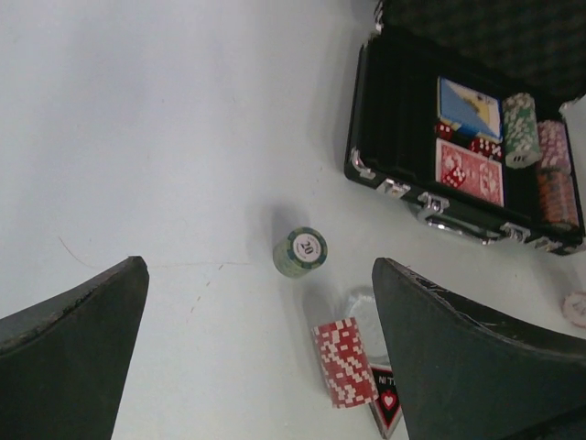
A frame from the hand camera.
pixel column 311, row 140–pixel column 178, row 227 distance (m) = 0.180
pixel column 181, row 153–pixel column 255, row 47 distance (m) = 0.173
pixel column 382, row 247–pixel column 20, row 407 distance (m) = 0.382
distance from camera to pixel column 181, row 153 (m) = 0.382
